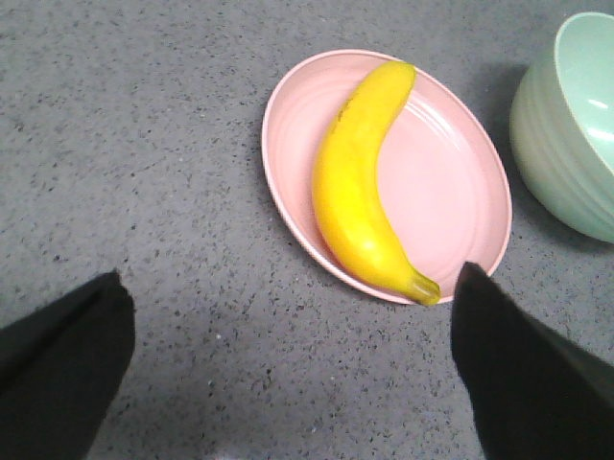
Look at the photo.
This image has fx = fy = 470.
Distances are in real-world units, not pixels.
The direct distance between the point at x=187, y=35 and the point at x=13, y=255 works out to 0.187 m.
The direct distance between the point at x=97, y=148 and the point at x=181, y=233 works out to 0.071 m.
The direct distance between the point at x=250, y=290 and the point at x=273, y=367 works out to 0.045 m.
